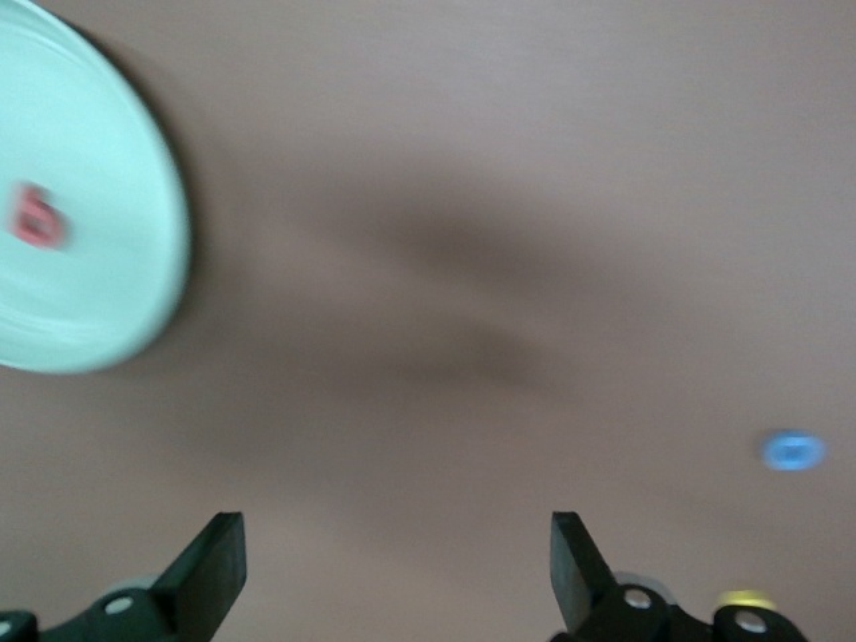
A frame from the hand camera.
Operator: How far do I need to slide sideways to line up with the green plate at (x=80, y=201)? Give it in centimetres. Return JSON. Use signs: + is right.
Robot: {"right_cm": -18.2}
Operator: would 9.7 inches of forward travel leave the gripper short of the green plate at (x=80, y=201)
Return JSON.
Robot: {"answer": false}
